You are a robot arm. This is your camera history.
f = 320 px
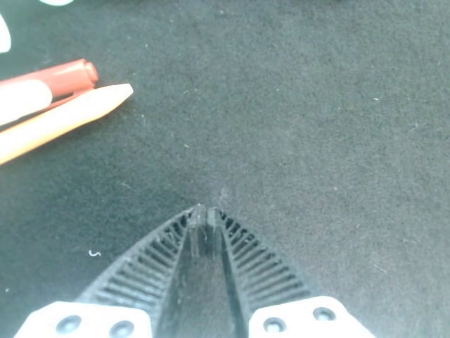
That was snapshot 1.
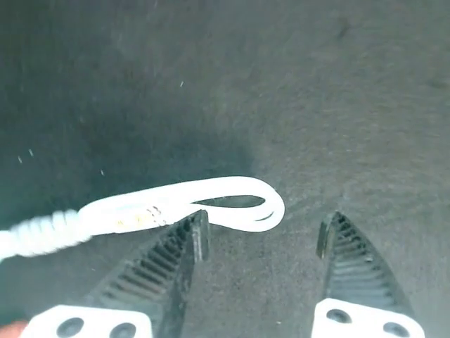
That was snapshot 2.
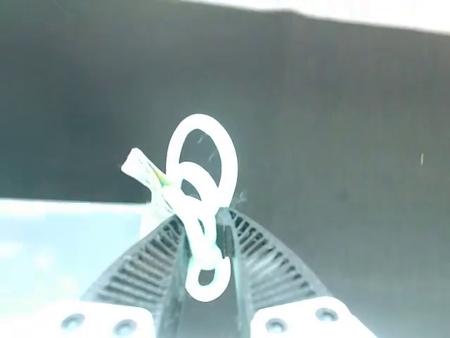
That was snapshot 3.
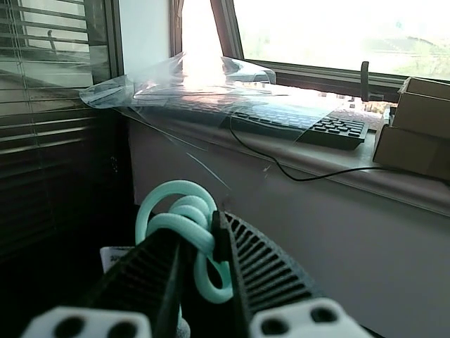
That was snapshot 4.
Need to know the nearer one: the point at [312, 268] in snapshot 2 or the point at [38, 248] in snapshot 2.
The point at [38, 248] in snapshot 2 is nearer the lens.
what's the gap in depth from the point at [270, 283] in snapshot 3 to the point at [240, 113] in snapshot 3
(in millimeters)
220 mm more distance.
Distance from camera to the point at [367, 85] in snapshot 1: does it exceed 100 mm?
Yep
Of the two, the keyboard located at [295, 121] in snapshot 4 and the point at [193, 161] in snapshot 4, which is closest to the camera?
The closer one is the keyboard located at [295, 121] in snapshot 4.
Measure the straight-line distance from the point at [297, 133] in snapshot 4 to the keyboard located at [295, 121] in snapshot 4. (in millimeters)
That's roughly 38 mm.
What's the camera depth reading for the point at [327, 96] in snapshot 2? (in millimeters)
163 mm, roughly.
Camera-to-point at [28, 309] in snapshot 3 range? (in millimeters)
Roughly 257 mm.
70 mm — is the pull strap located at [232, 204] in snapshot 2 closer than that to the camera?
Nope
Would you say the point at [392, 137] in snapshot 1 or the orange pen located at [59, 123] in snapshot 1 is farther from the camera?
The point at [392, 137] in snapshot 1 is farther.
